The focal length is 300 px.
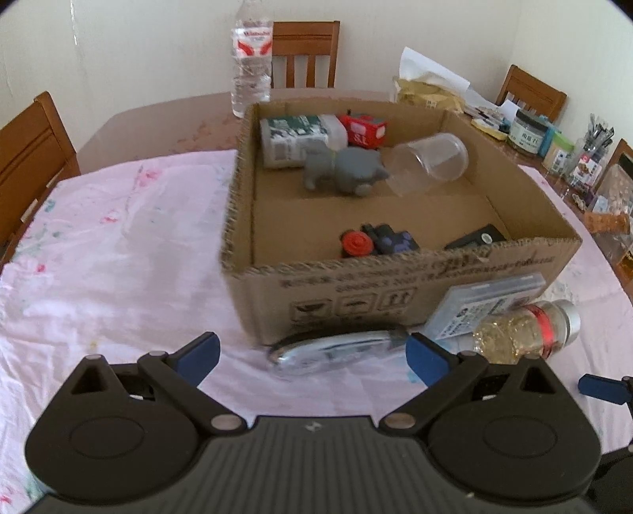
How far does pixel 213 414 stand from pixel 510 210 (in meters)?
0.293

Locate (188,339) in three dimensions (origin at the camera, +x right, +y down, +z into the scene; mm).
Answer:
(-82, 48, 177)

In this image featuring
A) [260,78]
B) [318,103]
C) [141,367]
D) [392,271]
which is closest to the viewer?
[141,367]

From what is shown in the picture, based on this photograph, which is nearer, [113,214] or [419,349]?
[419,349]

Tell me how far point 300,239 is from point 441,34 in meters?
1.353

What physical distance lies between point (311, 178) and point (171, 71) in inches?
44.46

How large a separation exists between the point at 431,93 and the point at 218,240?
1.453ft

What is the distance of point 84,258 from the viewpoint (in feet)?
0.699

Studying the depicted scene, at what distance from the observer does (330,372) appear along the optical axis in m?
0.171

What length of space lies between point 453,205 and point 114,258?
31.6 centimetres

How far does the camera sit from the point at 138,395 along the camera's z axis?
83mm

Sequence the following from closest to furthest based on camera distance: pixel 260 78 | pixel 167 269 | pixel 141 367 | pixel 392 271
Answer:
pixel 141 367 < pixel 392 271 < pixel 167 269 < pixel 260 78

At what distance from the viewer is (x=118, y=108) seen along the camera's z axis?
3.111 ft

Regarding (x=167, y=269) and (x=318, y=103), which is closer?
(x=167, y=269)

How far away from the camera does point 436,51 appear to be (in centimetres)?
98.4

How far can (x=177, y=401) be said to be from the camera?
0.214ft

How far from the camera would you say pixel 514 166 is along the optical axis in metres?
0.223

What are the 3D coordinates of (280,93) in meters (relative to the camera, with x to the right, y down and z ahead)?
(-0.063, -0.336, 0.504)

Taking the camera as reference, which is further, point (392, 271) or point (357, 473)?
point (392, 271)

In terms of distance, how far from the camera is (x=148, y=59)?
2.731ft

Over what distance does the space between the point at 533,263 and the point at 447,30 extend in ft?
4.468

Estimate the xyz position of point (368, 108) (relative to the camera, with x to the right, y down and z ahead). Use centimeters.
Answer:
(6.5, -18.2, 30.3)

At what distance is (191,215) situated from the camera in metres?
0.255
